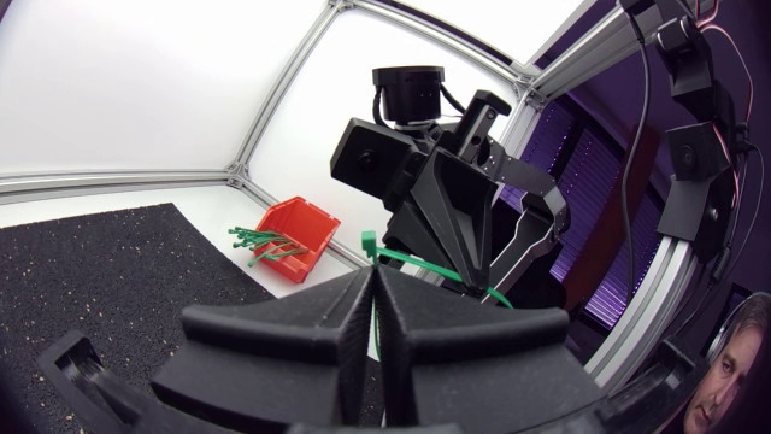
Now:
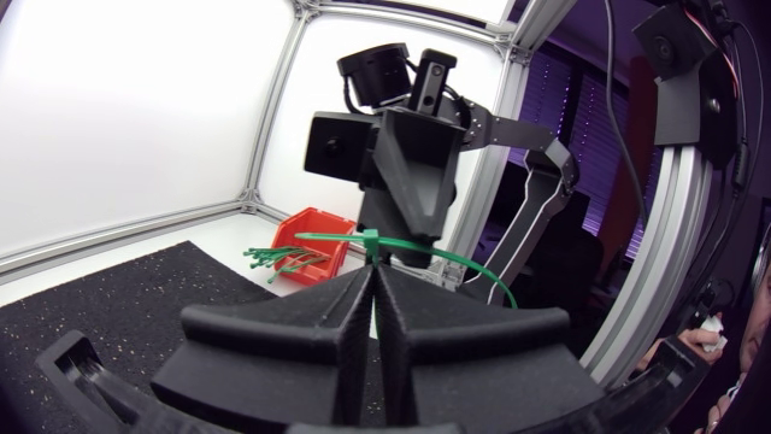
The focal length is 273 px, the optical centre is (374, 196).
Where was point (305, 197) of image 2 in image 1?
[293, 183]
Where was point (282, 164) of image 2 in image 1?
[278, 145]
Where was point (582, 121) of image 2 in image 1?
[572, 171]
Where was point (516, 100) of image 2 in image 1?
[521, 141]
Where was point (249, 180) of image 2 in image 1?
[242, 153]
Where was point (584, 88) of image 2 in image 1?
[582, 141]
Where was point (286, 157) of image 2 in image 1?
[284, 139]
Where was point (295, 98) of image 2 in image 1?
[309, 83]
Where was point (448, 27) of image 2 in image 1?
[476, 55]
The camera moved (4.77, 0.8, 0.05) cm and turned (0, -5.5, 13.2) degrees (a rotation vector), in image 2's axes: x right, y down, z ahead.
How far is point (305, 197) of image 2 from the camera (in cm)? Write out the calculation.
Match in image 1: (293, 183)
Lens distortion: small
Corrected for the turn = (293, 183) rotated by (0, 5.5, -13.2) degrees = (320, 199)
Shift in x = 320 - 305 = 15 px
Pixels from centre = 320 - 374 = -54 px
Depth = (focal length · move right - pixels from centre · move ahead) / shift = (273 · 4.77 - (-54) · 0.05) / 15 = (1302.21 - (-2.7)) / 15 = 1304.91 / 15 = 87.0 cm
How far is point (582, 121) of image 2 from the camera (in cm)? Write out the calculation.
Match in image 1: (572, 171)
Lens distortion: too large to triangulate
Depth by eye ≈ 195.0 cm
